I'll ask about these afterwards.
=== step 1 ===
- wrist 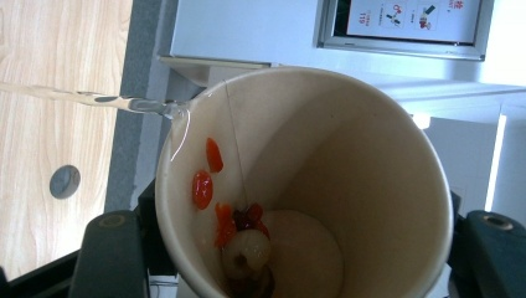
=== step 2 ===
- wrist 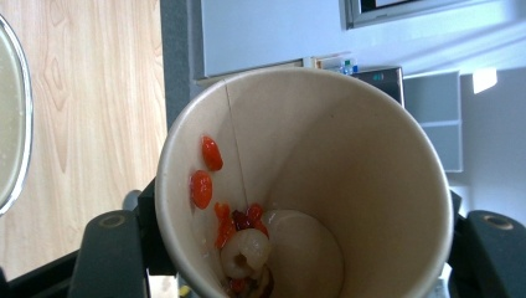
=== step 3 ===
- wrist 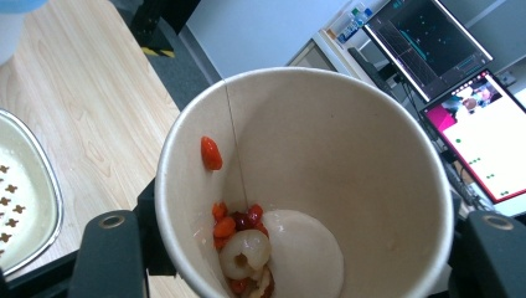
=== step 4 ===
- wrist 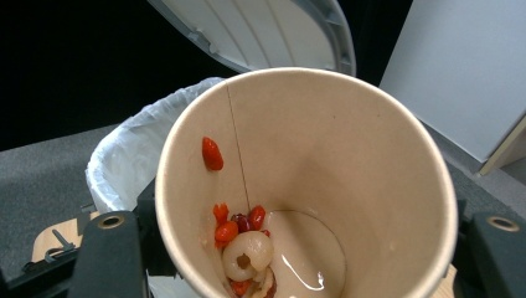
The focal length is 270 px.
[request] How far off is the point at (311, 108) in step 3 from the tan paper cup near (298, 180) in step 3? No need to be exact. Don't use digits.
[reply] Five centimetres
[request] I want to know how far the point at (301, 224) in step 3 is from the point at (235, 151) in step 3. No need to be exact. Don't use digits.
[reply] Six centimetres
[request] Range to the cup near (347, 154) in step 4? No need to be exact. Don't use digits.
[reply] Eleven centimetres
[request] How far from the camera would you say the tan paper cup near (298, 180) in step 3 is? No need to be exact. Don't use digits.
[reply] Fourteen centimetres
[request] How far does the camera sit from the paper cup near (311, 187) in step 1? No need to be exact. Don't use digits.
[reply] Fifteen centimetres
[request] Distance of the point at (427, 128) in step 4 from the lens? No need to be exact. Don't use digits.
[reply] One hundred fifty-one centimetres
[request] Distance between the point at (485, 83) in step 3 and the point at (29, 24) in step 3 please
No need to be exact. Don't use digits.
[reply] One hundred seventy-eight centimetres
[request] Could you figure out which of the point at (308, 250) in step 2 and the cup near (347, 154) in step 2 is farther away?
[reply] The point at (308, 250) in step 2
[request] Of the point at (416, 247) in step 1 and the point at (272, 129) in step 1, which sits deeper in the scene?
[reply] The point at (272, 129) in step 1
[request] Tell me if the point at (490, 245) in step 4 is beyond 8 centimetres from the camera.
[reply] No
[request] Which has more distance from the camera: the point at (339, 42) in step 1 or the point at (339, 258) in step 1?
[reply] The point at (339, 42) in step 1
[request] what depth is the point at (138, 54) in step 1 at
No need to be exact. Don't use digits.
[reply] One hundred thirty-eight centimetres
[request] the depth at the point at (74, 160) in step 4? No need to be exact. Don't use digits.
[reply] One hundred forty-two centimetres
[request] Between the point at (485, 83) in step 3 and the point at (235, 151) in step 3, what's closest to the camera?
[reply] The point at (235, 151) in step 3
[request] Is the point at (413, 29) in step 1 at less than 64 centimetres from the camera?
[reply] No
